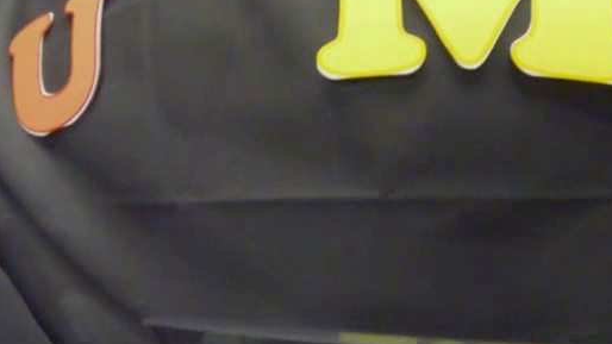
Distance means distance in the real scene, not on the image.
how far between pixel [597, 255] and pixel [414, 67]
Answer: 39.9 cm
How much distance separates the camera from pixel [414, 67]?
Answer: 40.4 cm
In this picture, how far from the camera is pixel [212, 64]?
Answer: 47.0 cm
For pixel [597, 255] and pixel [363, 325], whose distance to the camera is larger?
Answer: Pixel [363, 325]
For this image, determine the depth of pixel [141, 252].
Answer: 63.0 cm
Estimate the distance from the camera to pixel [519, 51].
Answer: 36.0 cm
